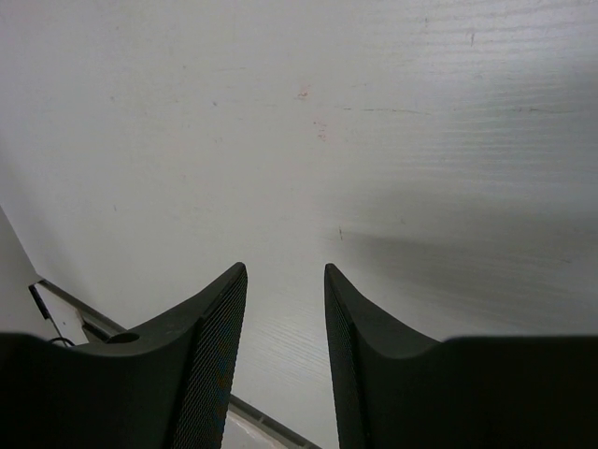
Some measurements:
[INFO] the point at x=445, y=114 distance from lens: 14.3 cm
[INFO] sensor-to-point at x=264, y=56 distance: 18.0 cm
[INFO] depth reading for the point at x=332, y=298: 11.6 cm
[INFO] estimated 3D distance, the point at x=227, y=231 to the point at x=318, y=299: 8.2 cm
